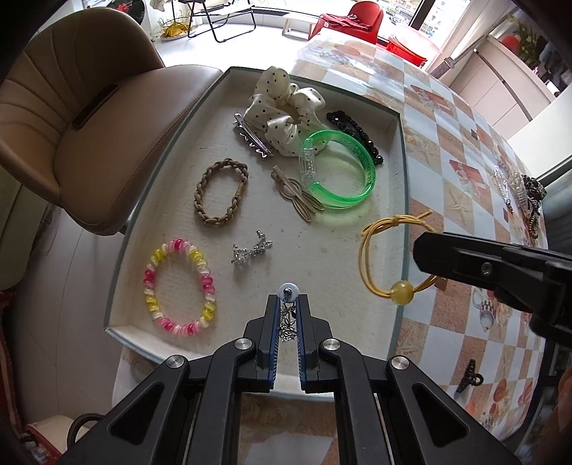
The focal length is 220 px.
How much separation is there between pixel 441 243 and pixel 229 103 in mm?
247

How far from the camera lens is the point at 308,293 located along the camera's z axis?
170 mm

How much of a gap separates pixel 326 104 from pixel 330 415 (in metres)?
0.318

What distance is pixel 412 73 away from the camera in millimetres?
303

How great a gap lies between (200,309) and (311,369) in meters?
0.112

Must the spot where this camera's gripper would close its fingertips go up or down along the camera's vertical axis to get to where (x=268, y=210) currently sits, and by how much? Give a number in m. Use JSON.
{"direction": "up", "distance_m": 0.063}

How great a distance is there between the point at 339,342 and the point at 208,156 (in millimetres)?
190

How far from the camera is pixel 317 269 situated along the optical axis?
17.6cm

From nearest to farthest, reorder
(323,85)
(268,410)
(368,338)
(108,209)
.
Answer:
(268,410) → (368,338) → (323,85) → (108,209)

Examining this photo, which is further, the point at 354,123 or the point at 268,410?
the point at 354,123

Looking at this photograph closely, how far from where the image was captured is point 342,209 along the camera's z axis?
19.3cm

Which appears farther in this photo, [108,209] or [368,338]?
[108,209]

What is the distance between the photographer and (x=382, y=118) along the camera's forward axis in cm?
21.5

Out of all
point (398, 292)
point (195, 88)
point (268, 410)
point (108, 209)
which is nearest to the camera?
point (398, 292)

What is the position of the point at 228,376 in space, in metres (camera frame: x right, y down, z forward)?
(-0.020, 0.044, 0.061)

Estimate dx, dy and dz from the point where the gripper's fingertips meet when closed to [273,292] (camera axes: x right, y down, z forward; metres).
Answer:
(-0.012, 0.002, 0.036)

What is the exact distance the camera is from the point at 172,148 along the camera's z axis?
0.157 metres

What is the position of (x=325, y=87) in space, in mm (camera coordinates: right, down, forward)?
(41, -178, 202)

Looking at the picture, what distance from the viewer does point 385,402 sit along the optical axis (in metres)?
0.059

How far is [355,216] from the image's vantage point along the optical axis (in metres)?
0.193

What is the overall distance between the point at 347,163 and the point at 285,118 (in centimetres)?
7.6

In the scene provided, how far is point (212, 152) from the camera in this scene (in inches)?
7.49

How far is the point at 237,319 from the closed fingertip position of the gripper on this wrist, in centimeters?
5.1

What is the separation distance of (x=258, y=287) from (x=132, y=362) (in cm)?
13.3

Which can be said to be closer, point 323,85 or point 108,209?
point 323,85

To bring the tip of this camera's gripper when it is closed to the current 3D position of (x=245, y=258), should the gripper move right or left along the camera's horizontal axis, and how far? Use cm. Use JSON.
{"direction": "left", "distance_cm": 3.3}

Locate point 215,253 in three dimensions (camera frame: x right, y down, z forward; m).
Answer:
(-0.057, 0.007, 0.167)
